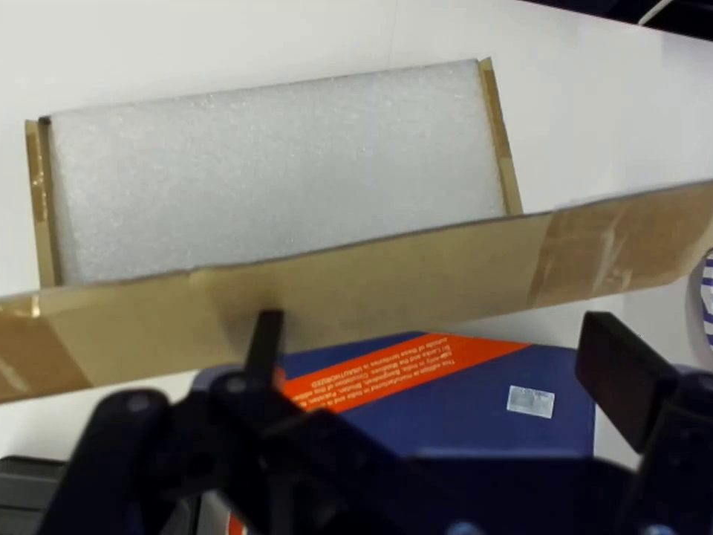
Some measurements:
Distance of the point at 325,102 from the lens? Report lengths in cm. A rough figure will do. Write numbers in words. Thirty-five centimetres
Work out how far the point at 326,287 is from the camera's viewpoint. Report lengths in cm. A rough figure will do. Write numbers in words. Sixteen centimetres
What depth does the camera see the point at 477,396 at? Report lengths in cm. A rough figure will do. Write numbers in words. Thirty-one centimetres
In this picture, how far from the camera is the point at 688,507? Report lengths in cm. A rough figure will do. Write numbers in words. Eight centimetres
